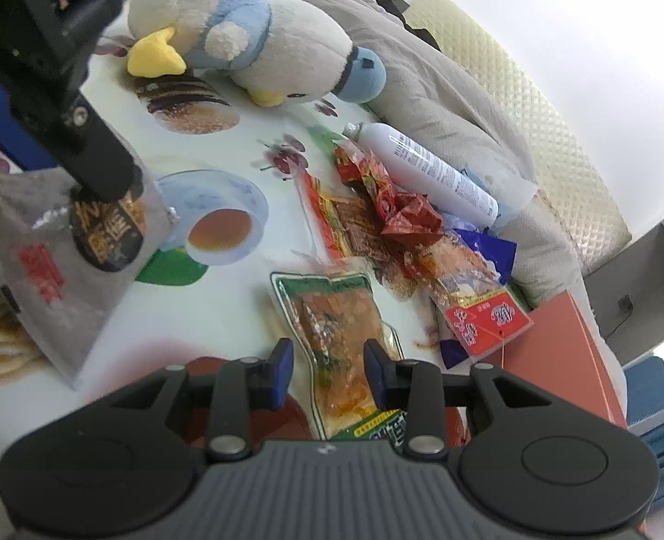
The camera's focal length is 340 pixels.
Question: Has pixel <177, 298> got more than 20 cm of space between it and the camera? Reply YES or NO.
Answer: NO

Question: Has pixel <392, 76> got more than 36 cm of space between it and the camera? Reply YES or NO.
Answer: YES

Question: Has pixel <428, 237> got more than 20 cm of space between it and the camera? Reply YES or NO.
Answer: YES

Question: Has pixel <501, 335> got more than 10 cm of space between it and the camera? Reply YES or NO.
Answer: YES

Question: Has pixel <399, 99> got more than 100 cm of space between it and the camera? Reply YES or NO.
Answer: NO

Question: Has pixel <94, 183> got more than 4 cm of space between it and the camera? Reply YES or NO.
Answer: YES

